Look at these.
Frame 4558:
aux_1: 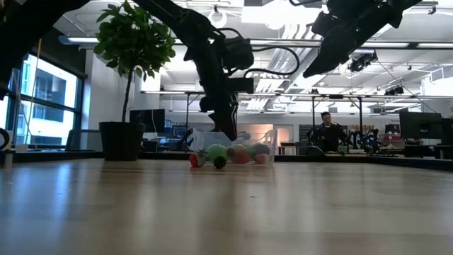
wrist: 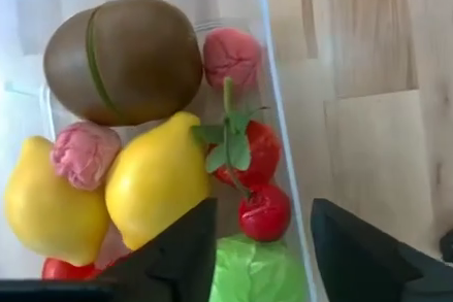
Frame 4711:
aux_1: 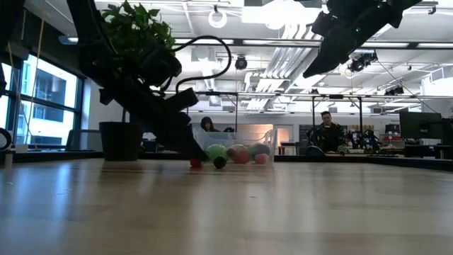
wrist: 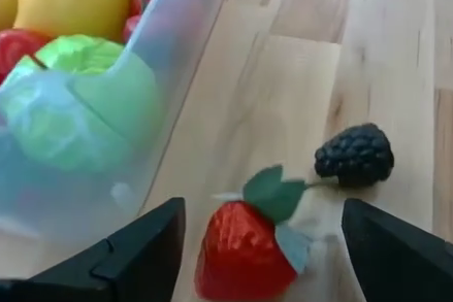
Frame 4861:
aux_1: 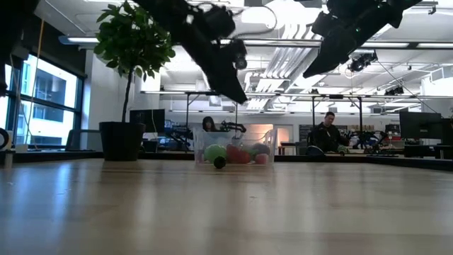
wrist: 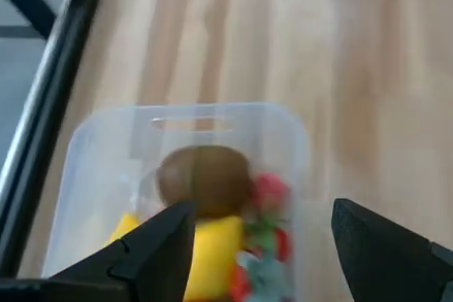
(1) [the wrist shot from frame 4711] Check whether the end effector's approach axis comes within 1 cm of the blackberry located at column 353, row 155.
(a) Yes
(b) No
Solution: b
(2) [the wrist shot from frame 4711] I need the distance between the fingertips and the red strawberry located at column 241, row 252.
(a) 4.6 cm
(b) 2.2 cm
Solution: b
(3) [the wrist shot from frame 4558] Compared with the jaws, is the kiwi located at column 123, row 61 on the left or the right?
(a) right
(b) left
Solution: b
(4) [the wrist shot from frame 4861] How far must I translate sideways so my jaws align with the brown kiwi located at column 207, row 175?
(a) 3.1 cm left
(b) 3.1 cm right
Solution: a
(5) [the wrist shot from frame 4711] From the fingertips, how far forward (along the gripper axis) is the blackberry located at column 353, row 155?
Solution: 1.2 cm
